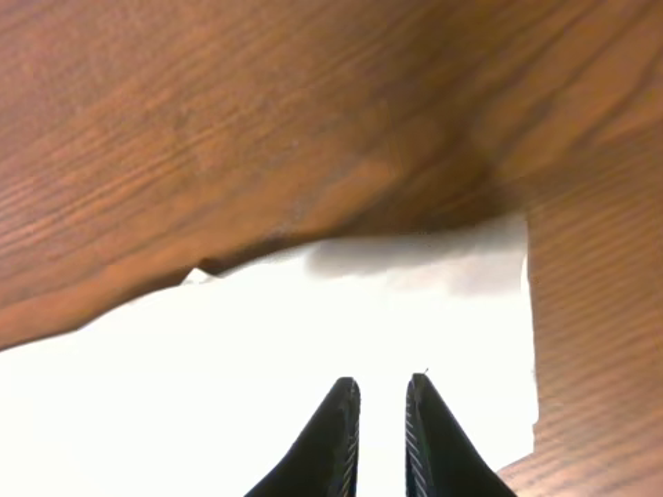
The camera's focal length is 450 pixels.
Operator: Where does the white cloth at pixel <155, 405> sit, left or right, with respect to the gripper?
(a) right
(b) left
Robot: b
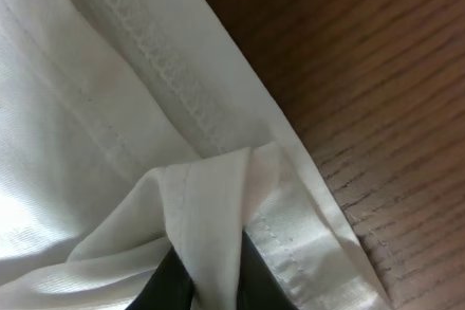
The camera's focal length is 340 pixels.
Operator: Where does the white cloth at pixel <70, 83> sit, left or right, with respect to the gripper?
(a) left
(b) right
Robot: a
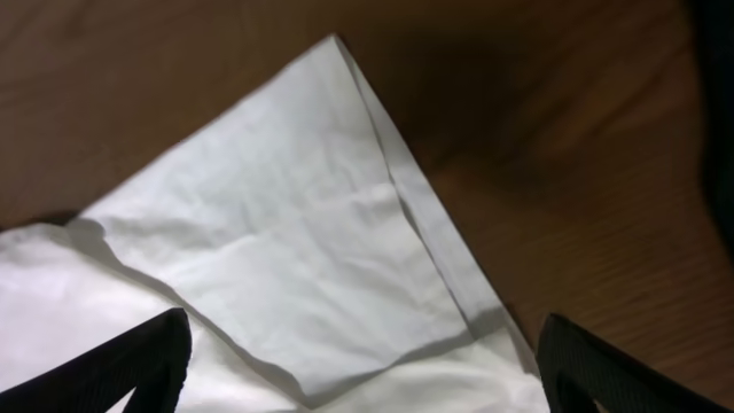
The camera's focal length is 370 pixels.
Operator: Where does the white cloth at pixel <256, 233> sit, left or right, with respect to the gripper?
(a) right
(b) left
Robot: b
